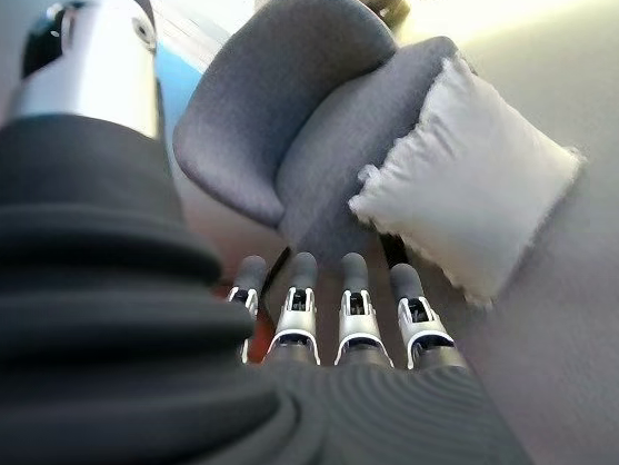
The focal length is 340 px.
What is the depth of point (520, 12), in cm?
118.9
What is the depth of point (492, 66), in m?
1.17
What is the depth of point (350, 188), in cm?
75.7
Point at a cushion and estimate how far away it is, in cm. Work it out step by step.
Pixel: (466, 187)
Edges: (418, 251), (517, 113)
Size in the image = √((517 - 418)² + (251 - 113)²) = 170 px
Physical size ≈ 34.9 cm
Distance from the camera = focal length · physical size / size in the image = 340 · 34.9 / 170 = 69.8 cm
